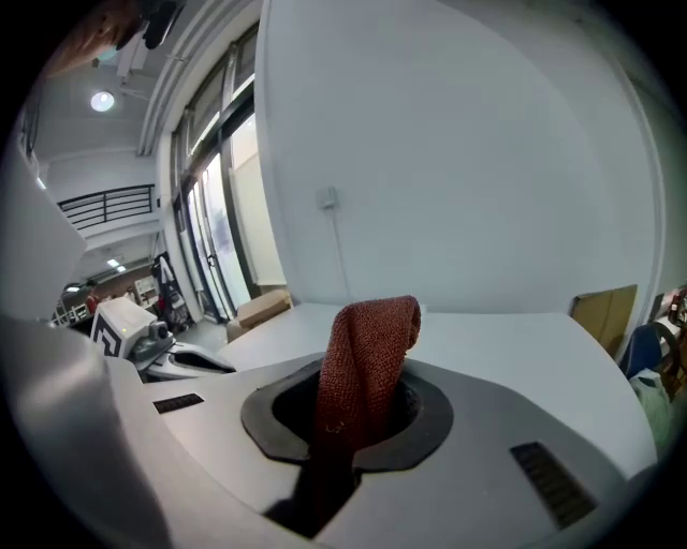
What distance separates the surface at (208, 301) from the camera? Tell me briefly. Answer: From where the picture was taken, the surface at (208, 301) is about 2.306m away.
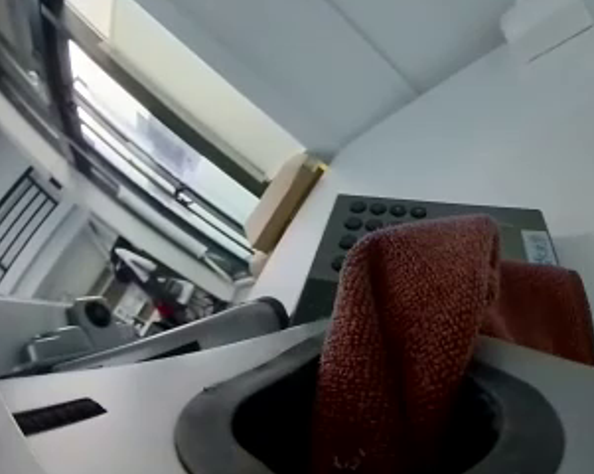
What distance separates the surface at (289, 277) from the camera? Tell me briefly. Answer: From where the picture was taken, the surface at (289, 277) is about 0.530m away.
